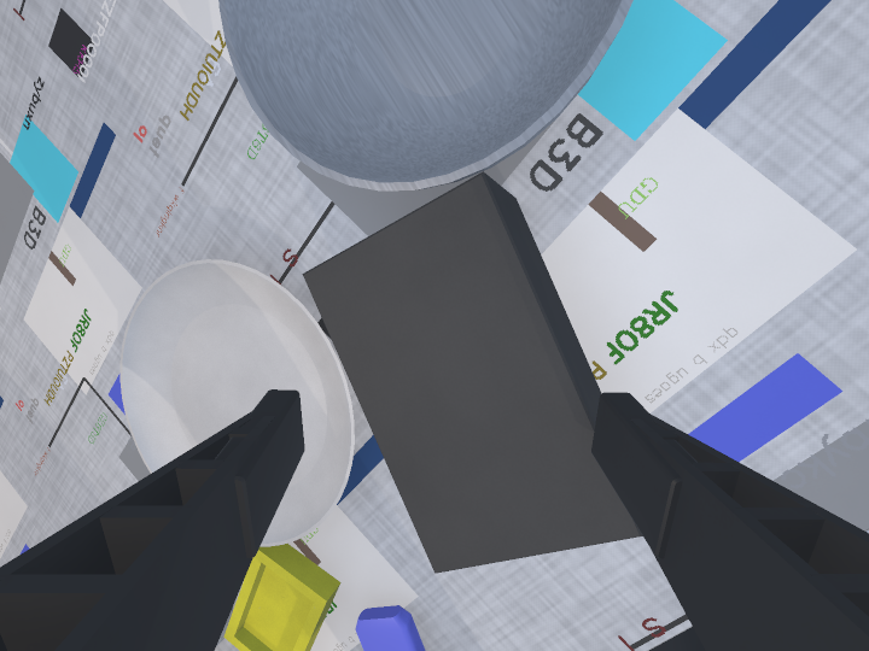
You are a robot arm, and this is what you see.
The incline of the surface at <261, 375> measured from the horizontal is 0 degrees.
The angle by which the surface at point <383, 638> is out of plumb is 90 degrees.
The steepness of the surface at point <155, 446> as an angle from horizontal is 33 degrees.
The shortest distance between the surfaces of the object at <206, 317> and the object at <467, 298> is 33 millimetres.
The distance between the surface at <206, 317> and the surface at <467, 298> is 191 millimetres.
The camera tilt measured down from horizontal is 68 degrees.
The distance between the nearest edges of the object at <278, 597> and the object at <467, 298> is 118 millimetres.
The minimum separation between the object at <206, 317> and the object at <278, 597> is 6 millimetres.
